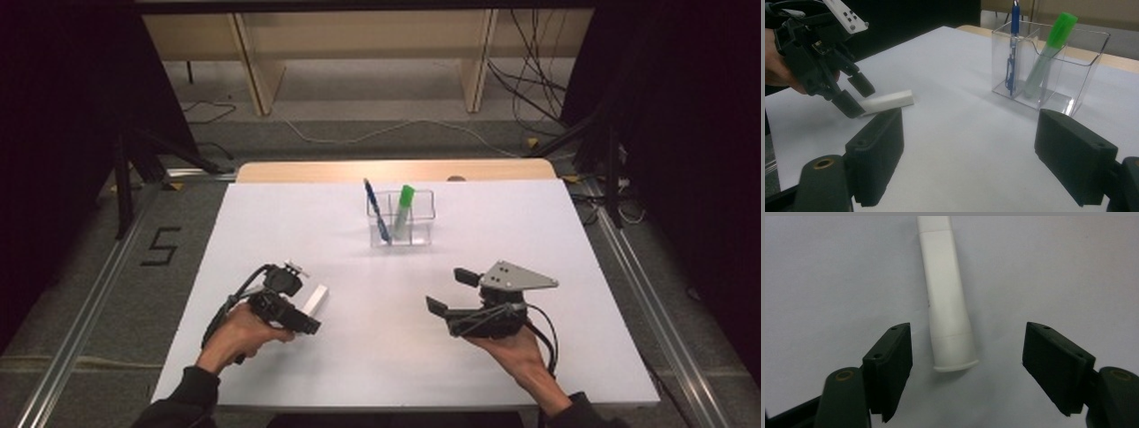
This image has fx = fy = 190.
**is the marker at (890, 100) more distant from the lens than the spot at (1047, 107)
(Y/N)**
Y

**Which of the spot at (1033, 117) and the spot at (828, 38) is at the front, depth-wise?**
The spot at (828, 38)

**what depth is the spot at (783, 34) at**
21.4 cm

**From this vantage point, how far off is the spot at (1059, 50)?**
24.8 cm

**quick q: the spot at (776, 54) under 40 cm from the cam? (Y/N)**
Y

